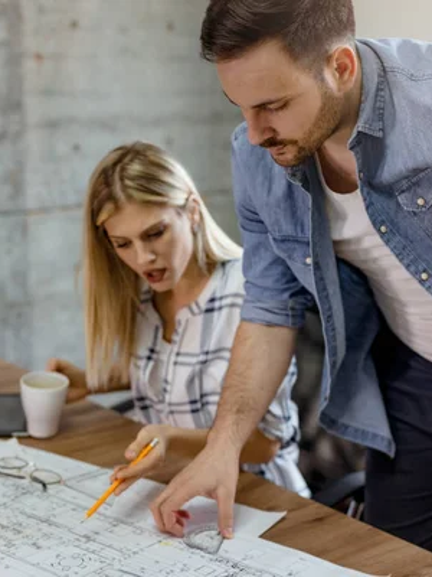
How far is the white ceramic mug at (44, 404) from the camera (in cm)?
187.1
